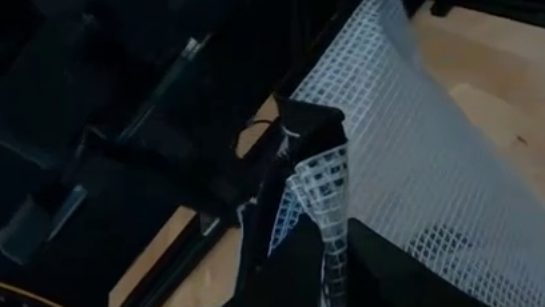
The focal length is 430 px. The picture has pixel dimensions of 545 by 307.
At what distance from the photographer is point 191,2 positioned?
0.20 m

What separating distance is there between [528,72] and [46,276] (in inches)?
59.05

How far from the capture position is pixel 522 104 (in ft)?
1.19

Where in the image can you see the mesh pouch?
[318,186]

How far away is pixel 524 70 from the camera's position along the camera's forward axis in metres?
0.38

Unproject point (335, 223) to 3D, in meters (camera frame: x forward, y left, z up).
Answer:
(0.090, -0.013, -0.015)

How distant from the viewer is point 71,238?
1.34 metres

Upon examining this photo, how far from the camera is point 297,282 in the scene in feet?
0.22

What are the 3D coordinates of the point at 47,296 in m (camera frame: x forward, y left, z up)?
(1.469, 0.767, -0.489)

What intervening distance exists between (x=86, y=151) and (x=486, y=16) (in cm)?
42.2

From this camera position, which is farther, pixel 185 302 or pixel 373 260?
pixel 185 302

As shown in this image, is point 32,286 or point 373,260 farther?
point 32,286

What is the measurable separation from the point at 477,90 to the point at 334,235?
37.8 cm

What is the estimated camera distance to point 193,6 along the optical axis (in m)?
0.20

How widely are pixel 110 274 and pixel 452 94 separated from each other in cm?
133.2

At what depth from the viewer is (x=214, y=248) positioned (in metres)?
0.64

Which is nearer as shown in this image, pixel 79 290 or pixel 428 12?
pixel 428 12

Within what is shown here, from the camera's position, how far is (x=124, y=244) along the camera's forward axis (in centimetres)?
138.0
